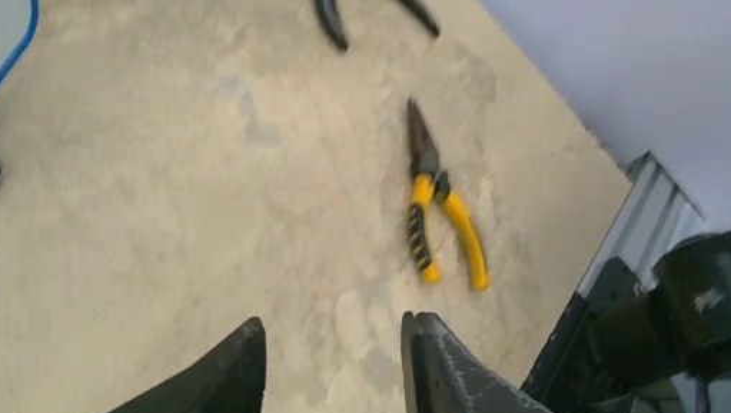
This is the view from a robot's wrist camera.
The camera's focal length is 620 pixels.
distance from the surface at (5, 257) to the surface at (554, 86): 58.9 centimeters
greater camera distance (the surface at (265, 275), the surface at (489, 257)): The surface at (489, 257)
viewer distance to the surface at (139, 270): 31.7 centimeters
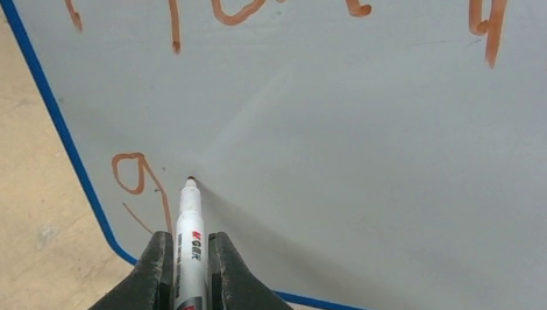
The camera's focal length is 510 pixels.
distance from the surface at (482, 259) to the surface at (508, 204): 2.9 centimeters
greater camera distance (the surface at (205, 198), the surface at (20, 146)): The surface at (20, 146)
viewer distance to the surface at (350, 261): 20.8 centimeters
